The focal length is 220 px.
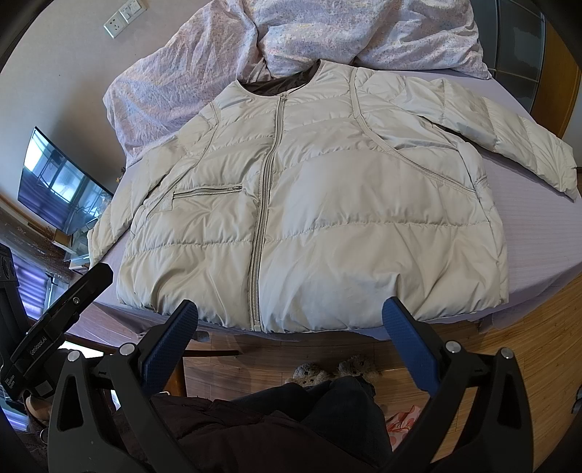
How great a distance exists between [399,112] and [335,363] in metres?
1.005

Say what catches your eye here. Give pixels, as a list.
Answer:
- television (62, 186)

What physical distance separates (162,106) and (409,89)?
0.656 metres

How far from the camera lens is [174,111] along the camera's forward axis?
0.524 metres

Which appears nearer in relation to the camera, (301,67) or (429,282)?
(429,282)

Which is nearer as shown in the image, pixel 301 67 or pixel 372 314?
pixel 372 314

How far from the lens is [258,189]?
33.2 cm

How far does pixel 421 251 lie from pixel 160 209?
395 millimetres

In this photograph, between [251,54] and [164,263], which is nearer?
[164,263]

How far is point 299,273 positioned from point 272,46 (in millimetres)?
527

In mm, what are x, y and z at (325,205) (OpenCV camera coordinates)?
(42, -39, 269)

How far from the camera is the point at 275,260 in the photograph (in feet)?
0.839

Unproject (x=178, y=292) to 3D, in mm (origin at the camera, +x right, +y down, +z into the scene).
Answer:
(-144, 71, 259)

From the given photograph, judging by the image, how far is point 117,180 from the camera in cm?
95.7

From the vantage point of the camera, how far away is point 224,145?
416 mm

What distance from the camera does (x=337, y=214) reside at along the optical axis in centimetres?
26.1

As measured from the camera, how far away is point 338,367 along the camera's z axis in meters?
0.881

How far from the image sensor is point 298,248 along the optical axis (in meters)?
0.250
